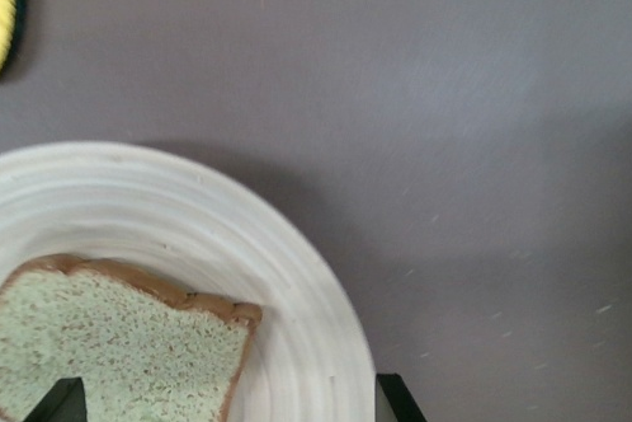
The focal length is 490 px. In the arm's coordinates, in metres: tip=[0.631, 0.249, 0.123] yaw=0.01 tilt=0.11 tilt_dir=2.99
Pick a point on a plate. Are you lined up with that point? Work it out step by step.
Plate: pixel (297, 280)
Going straight down, the gripper lands at: (259, 301)
Offset right in the image ≈ 0.020 m
Offset up in the image ≈ 0.013 m
Image right, in the arm's axes = (cos(yaw), sin(yaw)) = (cos(0.01), sin(0.01)) = (1.000, 0.010)
Image up, in the arm's axes = (-sin(yaw), cos(yaw)) = (-0.010, 1.000)
Move = offset right × image right + offset up × image up = 0.020 × (1.000, 0.010) + 0.013 × (-0.010, 1.000) = (0.020, 0.013) m
New position = tip + move = (0.631, 0.249) + (0.020, 0.013) = (0.651, 0.262) m
Length of the move = √(0.020² + 0.013²) = 0.024 m
Lined up (within 0.02 m)? 0.024 ≥ 0.02, so no
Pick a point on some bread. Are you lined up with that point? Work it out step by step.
Bread: pixel (122, 356)
Going straight down, the gripper lands at: (259, 301)
Offset right in the image ≈ -0.077 m
Offset up in the image ≈ -0.033 m
Image right, in the arm's axes = (cos(yaw), sin(yaw)) = (cos(0.01), sin(0.01)) = (1.000, 0.010)
Image up, in the arm's axes = (-sin(yaw), cos(yaw)) = (-0.010, 1.000)
Move = offset right × image right + offset up × image up = -0.077 × (1.000, 0.010) + (-0.033) × (-0.010, 1.000) = (-0.077, -0.034) m
New position = tip + move = (0.631, 0.249) + (-0.077, -0.034) = (0.554, 0.215) m
Length of the move = √((-0.077)² + (-0.034)²) = 0.084 m
Lined up (within 0.02 m)? 0.084 ≥ 0.02, so no
